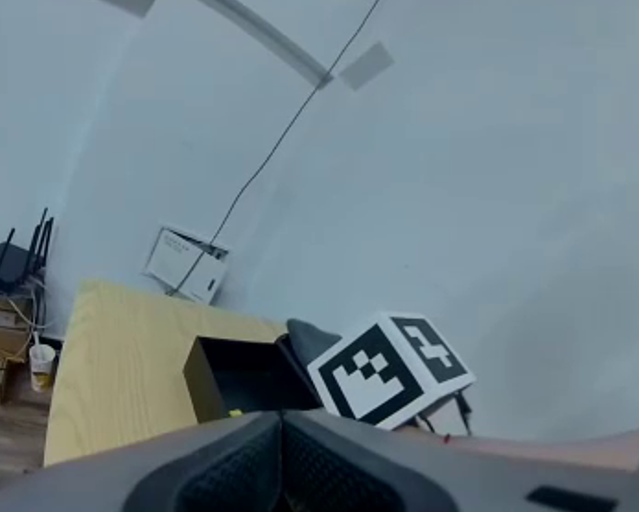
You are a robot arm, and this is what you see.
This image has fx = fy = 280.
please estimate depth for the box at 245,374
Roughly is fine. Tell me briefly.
35 centimeters from the camera.
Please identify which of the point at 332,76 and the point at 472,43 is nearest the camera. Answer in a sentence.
The point at 472,43 is closest.
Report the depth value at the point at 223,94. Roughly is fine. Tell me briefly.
Close to 83 centimeters.
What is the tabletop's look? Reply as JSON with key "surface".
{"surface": "light wood-grain tabletop"}
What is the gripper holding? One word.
Nothing
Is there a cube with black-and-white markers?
Yes, there is.
